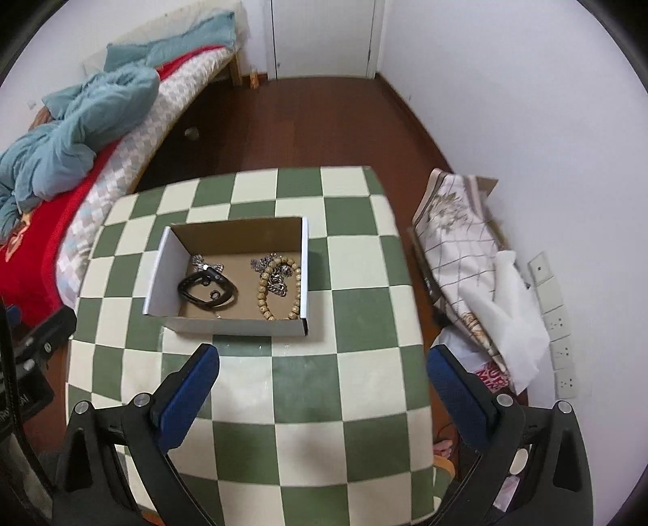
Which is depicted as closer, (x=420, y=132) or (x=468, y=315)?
(x=468, y=315)

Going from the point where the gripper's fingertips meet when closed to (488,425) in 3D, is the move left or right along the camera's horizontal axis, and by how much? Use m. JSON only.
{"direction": "right", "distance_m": 0.053}

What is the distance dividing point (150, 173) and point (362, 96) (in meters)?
1.516

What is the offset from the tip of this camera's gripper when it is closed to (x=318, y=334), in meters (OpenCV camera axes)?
(-0.006, 0.033, 0.160)

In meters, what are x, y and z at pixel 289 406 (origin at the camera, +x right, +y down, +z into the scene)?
(-0.037, 0.147, 0.250)

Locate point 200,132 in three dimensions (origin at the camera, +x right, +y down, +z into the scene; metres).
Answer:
(-0.765, -0.896, 1.241)

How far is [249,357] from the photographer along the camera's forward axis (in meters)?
0.274

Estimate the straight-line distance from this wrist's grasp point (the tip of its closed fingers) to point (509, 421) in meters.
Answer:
0.097

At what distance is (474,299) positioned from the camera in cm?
53.8

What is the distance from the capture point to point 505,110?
0.543 m

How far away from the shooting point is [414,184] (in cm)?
104.8

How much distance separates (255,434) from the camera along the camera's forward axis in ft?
0.762

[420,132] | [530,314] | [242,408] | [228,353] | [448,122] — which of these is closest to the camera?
[242,408]

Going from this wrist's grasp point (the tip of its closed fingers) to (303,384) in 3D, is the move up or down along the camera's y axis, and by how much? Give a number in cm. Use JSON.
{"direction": "down", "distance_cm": 8.7}

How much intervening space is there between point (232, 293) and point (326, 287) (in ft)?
0.389

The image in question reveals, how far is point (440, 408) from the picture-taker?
624mm

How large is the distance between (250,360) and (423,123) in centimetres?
148.7

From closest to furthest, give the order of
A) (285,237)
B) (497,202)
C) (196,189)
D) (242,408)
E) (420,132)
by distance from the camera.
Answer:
(242,408) → (285,237) → (196,189) → (497,202) → (420,132)

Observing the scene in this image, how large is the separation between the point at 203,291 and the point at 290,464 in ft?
0.801

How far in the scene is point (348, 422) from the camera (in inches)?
9.56

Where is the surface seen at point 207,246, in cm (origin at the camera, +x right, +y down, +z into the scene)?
(-15.6, -3.9, 31.4)

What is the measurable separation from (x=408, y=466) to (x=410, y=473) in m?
0.011

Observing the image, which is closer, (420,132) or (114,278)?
(114,278)

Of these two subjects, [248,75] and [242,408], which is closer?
[242,408]

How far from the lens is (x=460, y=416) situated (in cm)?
7.3

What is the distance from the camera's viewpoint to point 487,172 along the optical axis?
74.4cm

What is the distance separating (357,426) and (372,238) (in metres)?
0.251
